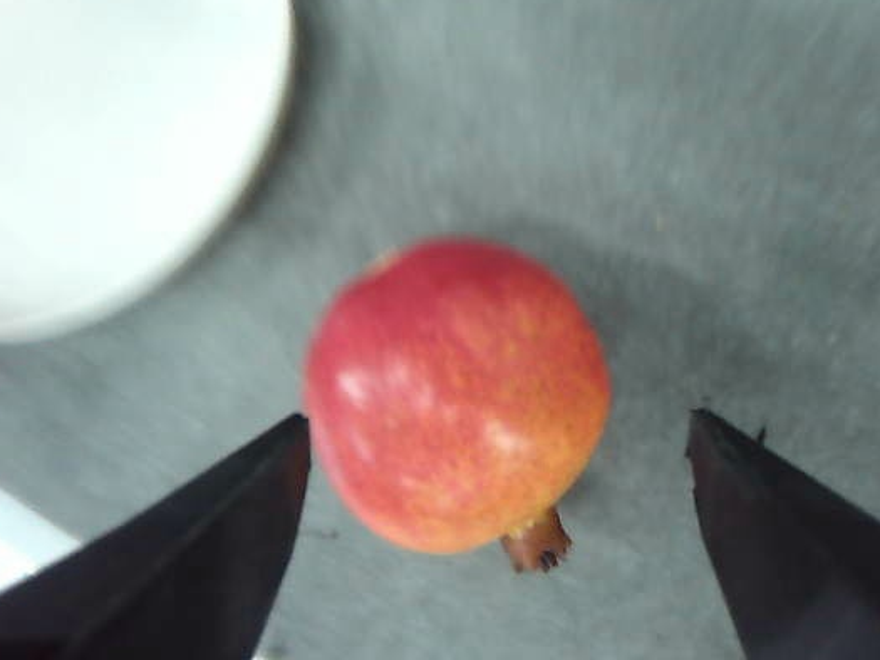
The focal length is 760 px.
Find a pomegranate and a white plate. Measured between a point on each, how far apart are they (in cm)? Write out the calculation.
Pomegranate: pixel (458, 392), depth ≈ 16.3 cm
White plate: pixel (98, 76), depth ≈ 29.3 cm
Offset across the image ≈ 17.5 cm
Depth offset = 29.3 − 16.3 = 13.0 cm
Straight-line distance = √(offset across the image² + depth offset²) = √(17.5² + 13.0²) = 21.8 cm
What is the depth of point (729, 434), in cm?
11.4
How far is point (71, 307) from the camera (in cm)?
26.4
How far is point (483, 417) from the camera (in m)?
0.163
